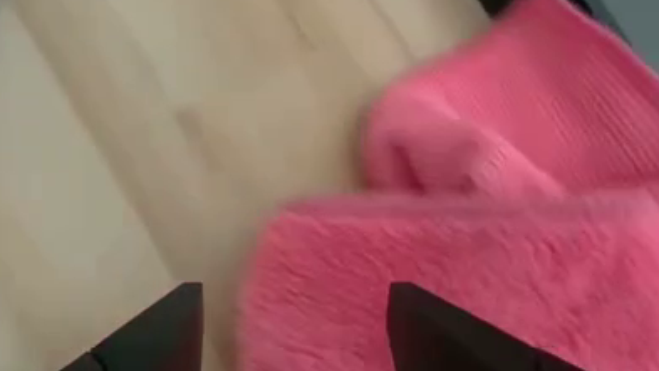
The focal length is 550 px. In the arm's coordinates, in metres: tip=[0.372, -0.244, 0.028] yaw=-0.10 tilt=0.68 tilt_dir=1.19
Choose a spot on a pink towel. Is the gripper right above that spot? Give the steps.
Pink towel: pixel (508, 256)
Where the gripper would land: (279, 313)
Error right in the image ≈ 0.050 m
Error up in the image ≈ 0.012 m
Image right, in the arm's axes = (cos(yaw), sin(yaw)) = (cos(-0.10), sin(-0.10)) = (0.995, -0.100)
Image up, in the arm's axes = (-sin(yaw), cos(yaw)) = (0.100, 0.995)
Move = error right × image right + error up × image up = 0.050 × (0.995, -0.100) + 0.012 × (0.100, 0.995) = (0.051, 0.007) m
Target = tip + move = (0.372, -0.244) + (0.051, 0.007) = (0.423, -0.237) m
Length of the move = √(0.051² + 0.007²) = 0.051 m
Lined up (within 0.02 m)? 0.051 ≥ 0.02, so no
